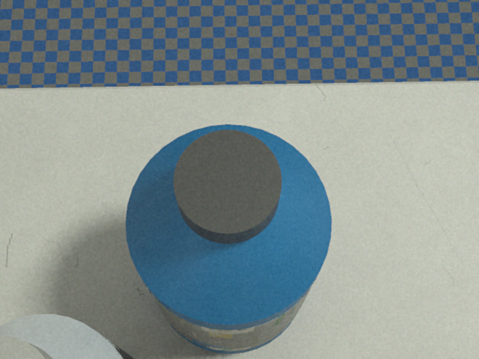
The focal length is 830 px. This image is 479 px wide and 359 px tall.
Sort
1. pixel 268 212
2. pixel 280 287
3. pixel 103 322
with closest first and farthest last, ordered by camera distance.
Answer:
pixel 268 212
pixel 280 287
pixel 103 322

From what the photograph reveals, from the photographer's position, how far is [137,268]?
0.27 metres

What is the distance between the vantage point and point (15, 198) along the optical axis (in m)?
0.38

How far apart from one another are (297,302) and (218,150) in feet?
0.24

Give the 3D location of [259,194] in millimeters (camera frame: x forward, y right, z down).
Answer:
(227, 5, 4)

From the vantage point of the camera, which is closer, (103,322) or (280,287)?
(280,287)

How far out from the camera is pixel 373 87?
1.306 feet

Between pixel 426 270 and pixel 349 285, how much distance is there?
36 millimetres

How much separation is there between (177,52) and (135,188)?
106.0 centimetres

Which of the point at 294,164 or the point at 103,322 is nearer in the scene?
the point at 294,164

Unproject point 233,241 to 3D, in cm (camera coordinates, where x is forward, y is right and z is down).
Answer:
(23.4, -0.2, 1.8)

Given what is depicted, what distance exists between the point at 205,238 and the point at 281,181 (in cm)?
2.8

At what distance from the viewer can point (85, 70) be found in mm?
1301

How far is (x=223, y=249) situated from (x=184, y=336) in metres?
0.12

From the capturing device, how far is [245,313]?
25.9 cm

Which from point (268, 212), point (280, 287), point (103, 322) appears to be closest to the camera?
point (268, 212)

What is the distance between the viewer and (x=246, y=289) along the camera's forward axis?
0.25m

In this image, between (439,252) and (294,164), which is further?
(439,252)

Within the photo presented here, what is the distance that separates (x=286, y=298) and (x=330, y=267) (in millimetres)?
114

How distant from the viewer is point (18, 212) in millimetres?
379

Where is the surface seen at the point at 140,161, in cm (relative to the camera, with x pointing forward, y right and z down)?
(38.6, -4.6, -0.9)

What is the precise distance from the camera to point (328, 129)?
39.2cm

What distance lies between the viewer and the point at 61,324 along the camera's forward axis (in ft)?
0.82
